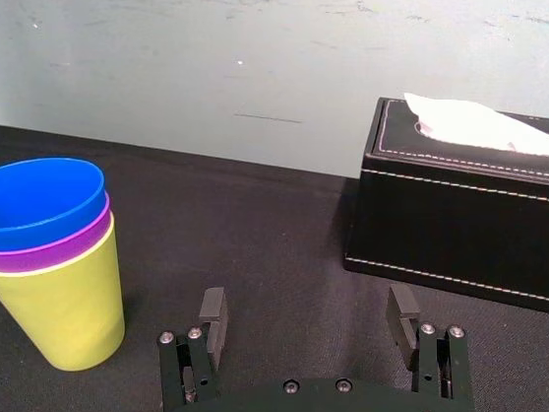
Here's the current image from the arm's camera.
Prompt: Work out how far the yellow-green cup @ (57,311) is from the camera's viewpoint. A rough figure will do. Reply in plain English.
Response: I'd estimate 18 centimetres.

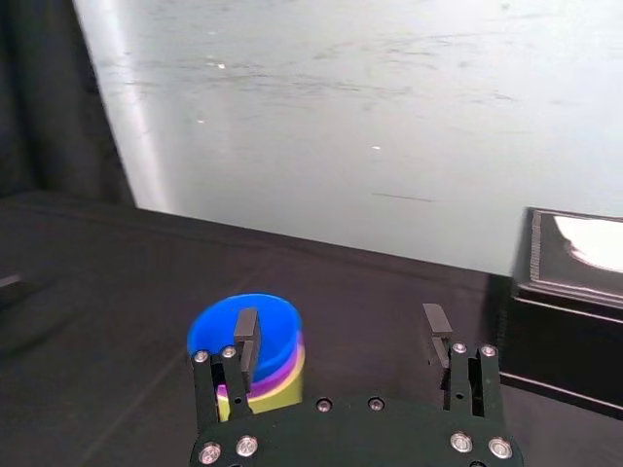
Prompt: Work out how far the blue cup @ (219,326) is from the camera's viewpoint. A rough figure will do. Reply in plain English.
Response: I'd estimate 24 centimetres.

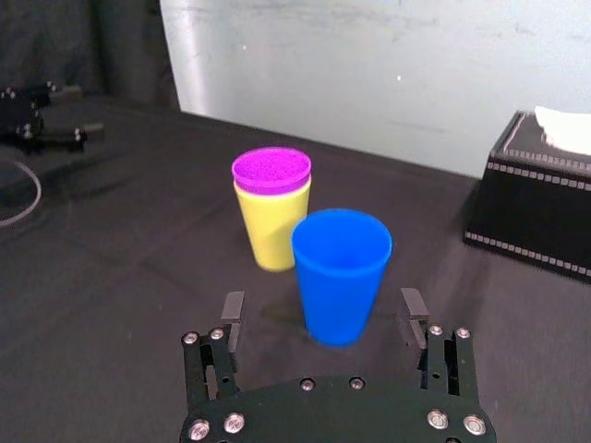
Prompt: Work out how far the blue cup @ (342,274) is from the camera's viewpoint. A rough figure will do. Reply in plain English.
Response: I'd estimate 20 centimetres.

